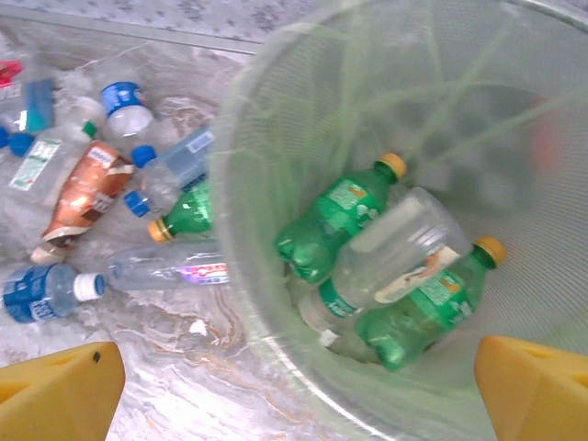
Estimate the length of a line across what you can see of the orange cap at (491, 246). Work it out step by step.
Physical size: about 2.9 cm
Edge pixels: (481, 236), (504, 259)
Size in the image = sqrt((504 - 481)^2 + (259 - 236)^2) = 33 px
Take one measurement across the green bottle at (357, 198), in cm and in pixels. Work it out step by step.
Physical size: about 15.8 cm
Edge pixels: (290, 266), (399, 157)
Size in the image = sqrt((399 - 290)^2 + (266 - 157)^2) = 154 px
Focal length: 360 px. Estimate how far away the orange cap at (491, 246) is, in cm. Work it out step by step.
Distance = focal length * physical size / size in the image = 360 * 2.9 / 33 = 31.6 cm
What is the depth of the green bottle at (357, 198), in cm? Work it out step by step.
Distance = focal length * physical size / size in the image = 360 * 15.8 / 154 = 36.9 cm
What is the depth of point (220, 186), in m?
0.175
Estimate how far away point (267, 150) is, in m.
0.241
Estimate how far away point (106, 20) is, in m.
0.592
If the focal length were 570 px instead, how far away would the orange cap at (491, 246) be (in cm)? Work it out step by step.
Distance = focal length * physical size / size in the image = 570 * 2.9 / 33 = 50.1 cm
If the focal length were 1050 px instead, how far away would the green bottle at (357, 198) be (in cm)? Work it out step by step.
Distance = focal length * physical size / size in the image = 1050 * 15.8 / 154 = 107.7 cm
